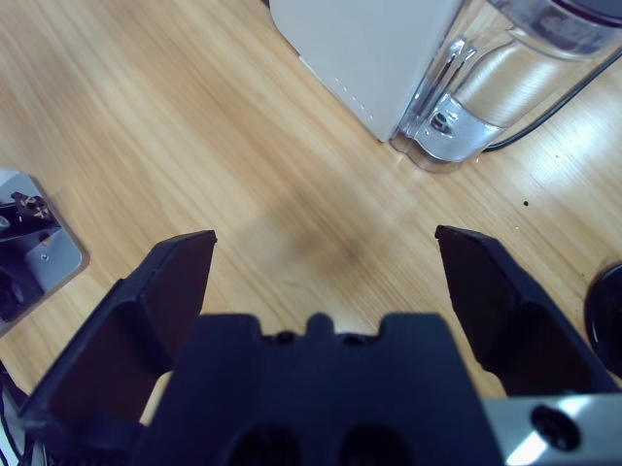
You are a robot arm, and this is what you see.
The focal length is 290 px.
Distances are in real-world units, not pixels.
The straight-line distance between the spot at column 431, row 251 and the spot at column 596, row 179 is 19.1cm.
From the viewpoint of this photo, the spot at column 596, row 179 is 28.1cm away.
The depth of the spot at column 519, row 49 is 14.0cm.
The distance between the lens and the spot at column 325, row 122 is 27.9cm.
